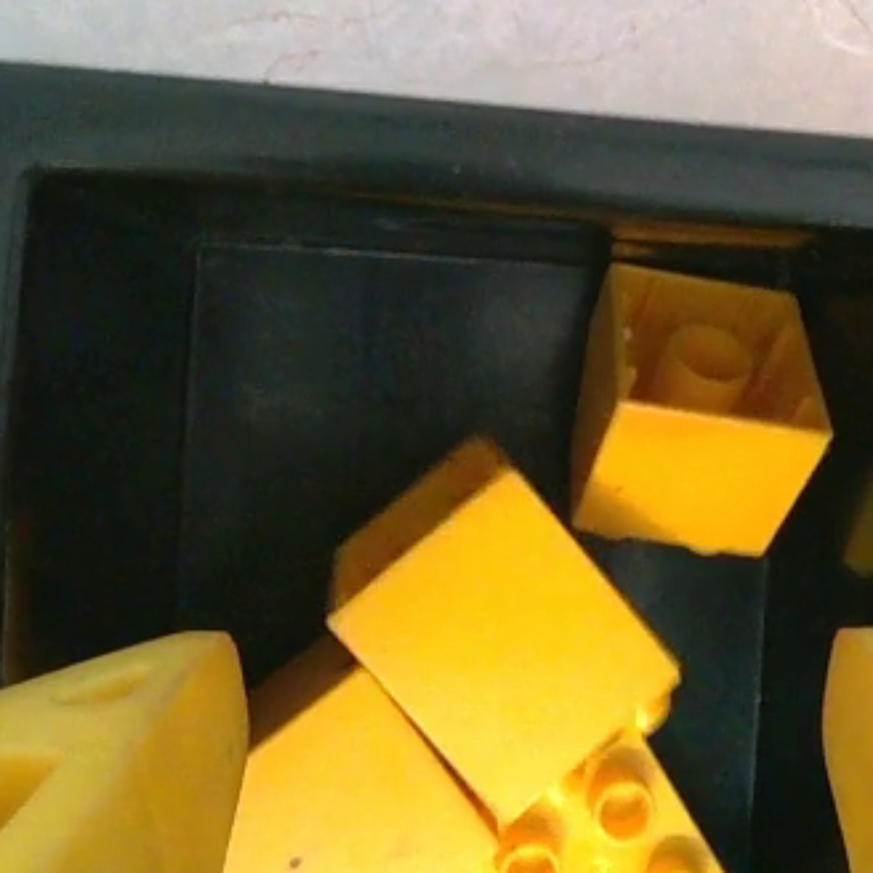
- Which of the yellow lego near (496, 634) or the yellow-orange lego near (703, 424) would a wiper moving upward from the image's bottom border reach sooner?
= the yellow lego
- To find the yellow-orange lego near (703, 424) in a copy of this photo rotated 180 degrees, should you look on the left or right?
= left
- When passing the yellow brick near (360, 829) over to the yellow lego near (496, 634), does the object travel leftward in the photo?
= no
- When the yellow-orange lego near (703, 424) is spotted before the yellow brick near (360, 829) during a straight side-to-side glance across the photo, toward which side, right or left, is the glance moving?
= left
